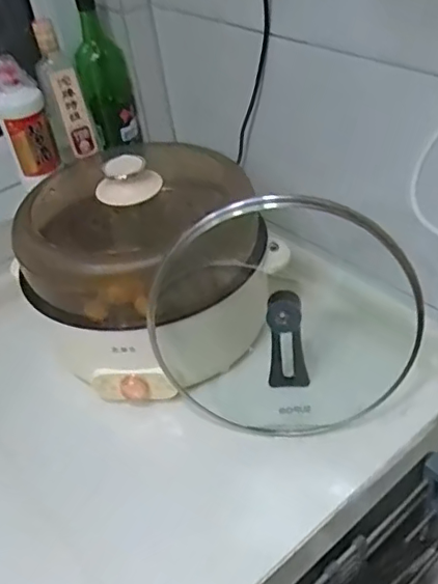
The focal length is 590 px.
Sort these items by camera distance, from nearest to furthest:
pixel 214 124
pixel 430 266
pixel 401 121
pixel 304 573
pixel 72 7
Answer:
pixel 304 573 < pixel 430 266 < pixel 401 121 < pixel 72 7 < pixel 214 124

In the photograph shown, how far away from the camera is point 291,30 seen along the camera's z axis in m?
0.775

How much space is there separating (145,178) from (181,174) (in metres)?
0.117

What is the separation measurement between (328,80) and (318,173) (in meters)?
0.145

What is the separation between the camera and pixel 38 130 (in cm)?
96.1

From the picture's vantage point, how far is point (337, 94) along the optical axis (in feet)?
2.808

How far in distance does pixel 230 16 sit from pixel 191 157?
0.311 m

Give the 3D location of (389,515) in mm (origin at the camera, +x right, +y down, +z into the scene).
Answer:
(203, 266, 681)

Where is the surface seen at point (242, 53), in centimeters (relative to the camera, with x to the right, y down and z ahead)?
(4.2, -42.6, 106.4)

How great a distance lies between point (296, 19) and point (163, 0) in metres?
0.295

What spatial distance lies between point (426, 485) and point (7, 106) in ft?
2.667

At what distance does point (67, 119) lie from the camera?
38.33 inches

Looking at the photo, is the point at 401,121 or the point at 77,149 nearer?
the point at 401,121

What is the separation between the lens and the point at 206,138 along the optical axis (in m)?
1.127

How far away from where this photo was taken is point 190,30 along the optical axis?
1.009 meters

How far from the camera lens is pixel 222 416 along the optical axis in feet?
2.569

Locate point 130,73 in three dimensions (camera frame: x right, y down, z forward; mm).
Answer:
(-146, -362, 994)

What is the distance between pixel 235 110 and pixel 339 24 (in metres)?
0.359

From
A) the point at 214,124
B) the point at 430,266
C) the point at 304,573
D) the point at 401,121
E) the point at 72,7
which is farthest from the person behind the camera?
the point at 214,124

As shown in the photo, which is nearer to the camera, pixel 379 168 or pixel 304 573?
pixel 304 573

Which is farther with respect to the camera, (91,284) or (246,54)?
(246,54)

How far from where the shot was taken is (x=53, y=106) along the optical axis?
38.02 inches

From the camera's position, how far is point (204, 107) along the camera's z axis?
1095 mm
